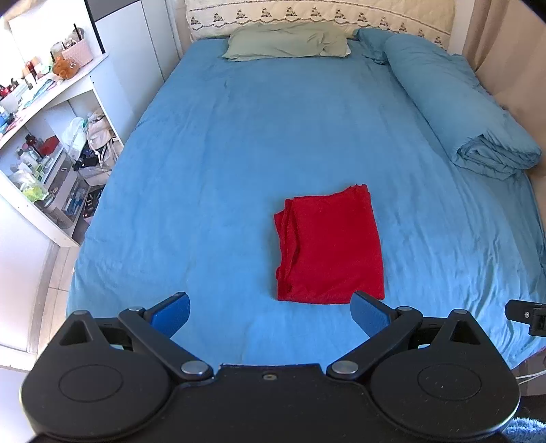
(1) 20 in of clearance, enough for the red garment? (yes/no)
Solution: yes
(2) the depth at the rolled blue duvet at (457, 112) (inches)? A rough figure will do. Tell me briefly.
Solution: It's roughly 24 in from the lens.
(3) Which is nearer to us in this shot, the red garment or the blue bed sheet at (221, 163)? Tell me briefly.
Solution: The red garment sits closer.
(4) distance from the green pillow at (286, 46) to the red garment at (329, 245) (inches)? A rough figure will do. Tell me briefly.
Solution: 44 in
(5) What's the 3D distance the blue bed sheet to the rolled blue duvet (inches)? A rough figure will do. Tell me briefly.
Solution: Close to 31 in.
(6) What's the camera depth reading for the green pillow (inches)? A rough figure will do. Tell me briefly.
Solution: It's about 41 in away.
